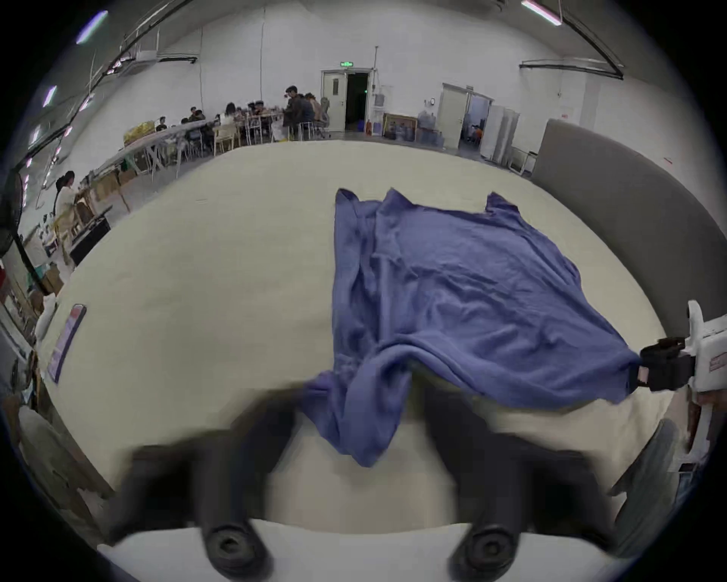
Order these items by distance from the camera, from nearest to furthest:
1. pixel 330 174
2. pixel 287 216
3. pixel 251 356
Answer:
pixel 251 356 < pixel 287 216 < pixel 330 174

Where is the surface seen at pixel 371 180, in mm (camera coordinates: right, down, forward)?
(19, -280, 492)

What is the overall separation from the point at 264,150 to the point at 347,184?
28.99 inches

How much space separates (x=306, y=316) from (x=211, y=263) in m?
0.171

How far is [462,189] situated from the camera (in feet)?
1.745

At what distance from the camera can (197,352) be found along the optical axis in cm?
16.2

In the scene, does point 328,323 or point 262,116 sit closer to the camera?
point 328,323

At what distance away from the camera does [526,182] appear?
3.144ft

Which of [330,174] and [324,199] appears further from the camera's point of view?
[330,174]

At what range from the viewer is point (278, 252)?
26.8 cm

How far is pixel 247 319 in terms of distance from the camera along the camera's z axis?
0.634 feet

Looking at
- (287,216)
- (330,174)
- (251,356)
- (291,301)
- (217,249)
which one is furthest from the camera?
(330,174)

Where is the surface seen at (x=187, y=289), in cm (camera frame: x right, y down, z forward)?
(-22.2, -0.3, 21.2)

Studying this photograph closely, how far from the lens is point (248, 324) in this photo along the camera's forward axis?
7.46 inches

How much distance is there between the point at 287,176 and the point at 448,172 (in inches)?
21.82

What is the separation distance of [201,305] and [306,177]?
42.6cm

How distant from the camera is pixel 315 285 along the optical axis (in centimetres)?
23.1

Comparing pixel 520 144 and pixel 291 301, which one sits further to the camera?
pixel 520 144

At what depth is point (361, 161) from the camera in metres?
0.637

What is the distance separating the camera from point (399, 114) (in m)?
4.718

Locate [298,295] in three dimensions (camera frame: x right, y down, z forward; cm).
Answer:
(-6.8, 0.3, 22.0)

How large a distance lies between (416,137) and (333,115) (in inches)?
103.43

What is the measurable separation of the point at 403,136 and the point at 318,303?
6.679m
